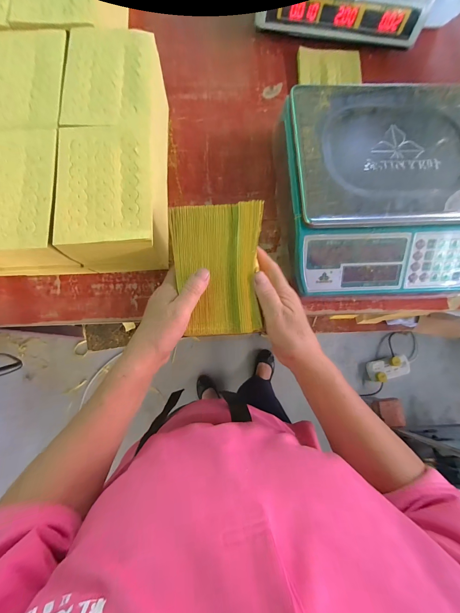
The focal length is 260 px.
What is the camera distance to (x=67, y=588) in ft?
0.49

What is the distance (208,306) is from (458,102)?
0.49 metres

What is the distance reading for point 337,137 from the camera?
0.39 metres

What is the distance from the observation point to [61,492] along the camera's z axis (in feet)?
0.83

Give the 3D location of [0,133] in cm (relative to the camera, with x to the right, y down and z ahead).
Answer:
(-30.0, -22.6, 34.0)

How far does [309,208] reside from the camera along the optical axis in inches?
14.17

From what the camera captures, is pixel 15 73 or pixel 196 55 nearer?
pixel 15 73

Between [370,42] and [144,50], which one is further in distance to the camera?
[370,42]

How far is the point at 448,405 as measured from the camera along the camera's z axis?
1276mm

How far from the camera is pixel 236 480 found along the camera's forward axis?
0.21 metres

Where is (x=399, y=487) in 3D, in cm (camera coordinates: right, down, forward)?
(18.7, 20.0, 28.7)

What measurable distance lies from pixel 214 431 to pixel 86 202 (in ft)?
1.04

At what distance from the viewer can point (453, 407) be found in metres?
1.27

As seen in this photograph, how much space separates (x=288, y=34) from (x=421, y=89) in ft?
1.06

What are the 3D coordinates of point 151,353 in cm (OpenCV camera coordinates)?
(-8.4, 5.0, 27.9)

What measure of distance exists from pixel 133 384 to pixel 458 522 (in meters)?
0.33

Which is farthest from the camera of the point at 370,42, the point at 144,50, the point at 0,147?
the point at 370,42

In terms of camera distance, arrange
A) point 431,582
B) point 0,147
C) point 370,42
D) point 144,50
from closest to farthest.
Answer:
1. point 431,582
2. point 0,147
3. point 144,50
4. point 370,42

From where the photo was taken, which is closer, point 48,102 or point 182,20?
point 48,102

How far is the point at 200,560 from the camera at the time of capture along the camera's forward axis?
151 mm

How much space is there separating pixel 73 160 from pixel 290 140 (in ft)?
1.00

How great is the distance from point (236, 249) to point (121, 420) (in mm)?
237

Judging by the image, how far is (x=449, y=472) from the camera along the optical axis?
91.9cm
